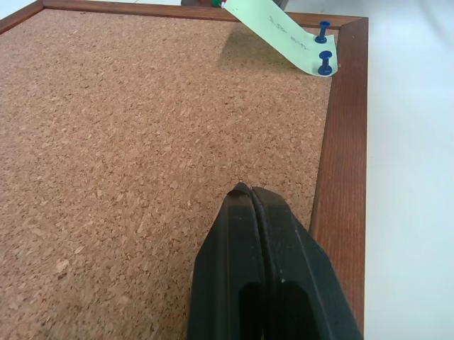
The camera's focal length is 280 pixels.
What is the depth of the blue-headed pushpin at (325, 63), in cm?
15.2
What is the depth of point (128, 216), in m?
0.11
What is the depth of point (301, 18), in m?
0.20
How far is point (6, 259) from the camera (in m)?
0.10
